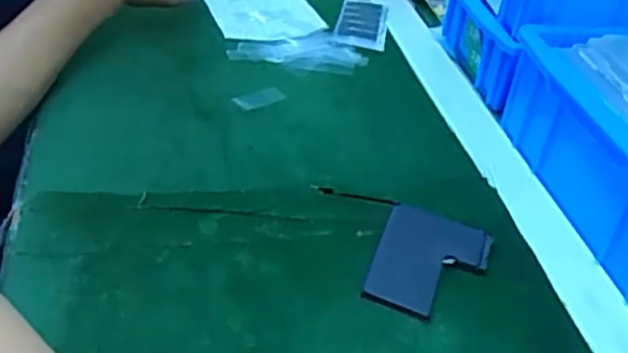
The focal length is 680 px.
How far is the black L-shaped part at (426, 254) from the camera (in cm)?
38.0
